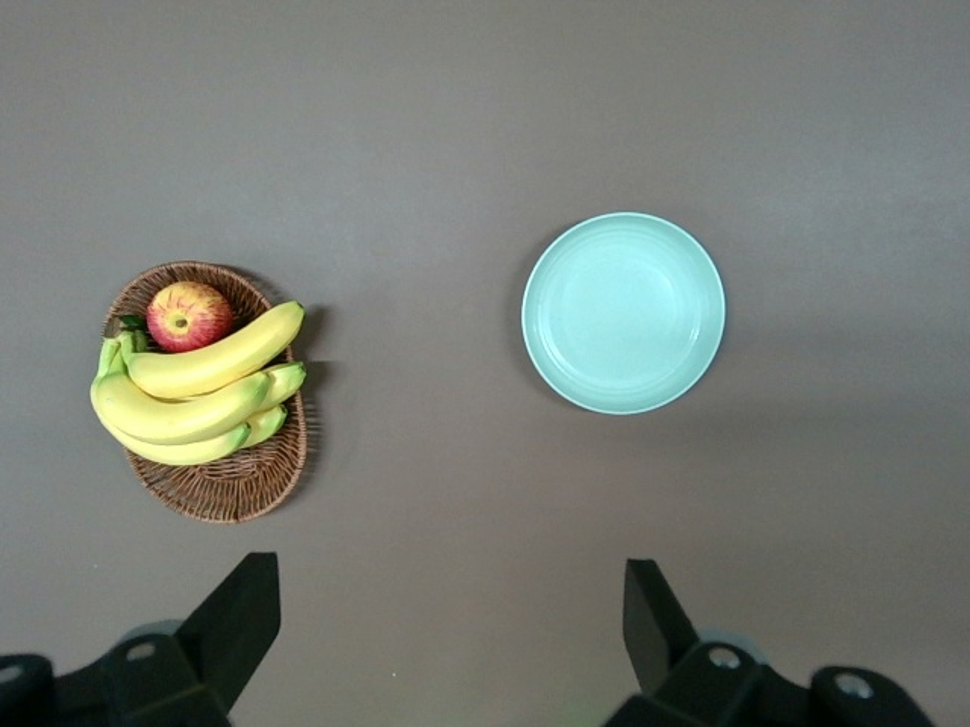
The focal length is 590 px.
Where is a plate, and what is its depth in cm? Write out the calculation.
Location: (625, 294)
Edges: (623, 212), (623, 414)
Apparent span = 414 - 212 = 202 px
True span ~ 20.0 cm
Depth = focal length * true span / apparent span = 590 * 20.0 / 202 = 58.4 cm
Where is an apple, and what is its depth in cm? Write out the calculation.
Location: (190, 314)
Edges: (150, 333), (224, 297)
Apparent span = sqrt((224 - 150)**2 + (333 - 297)**2) = 82 px
True span ~ 7.5 cm
Depth = focal length * true span / apparent span = 590 * 7.5 / 82 = 54.0 cm
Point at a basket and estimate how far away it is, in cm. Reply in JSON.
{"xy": [237, 488], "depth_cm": 64.5}
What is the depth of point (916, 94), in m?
0.552
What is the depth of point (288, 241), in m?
0.610
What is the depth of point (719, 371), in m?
0.606
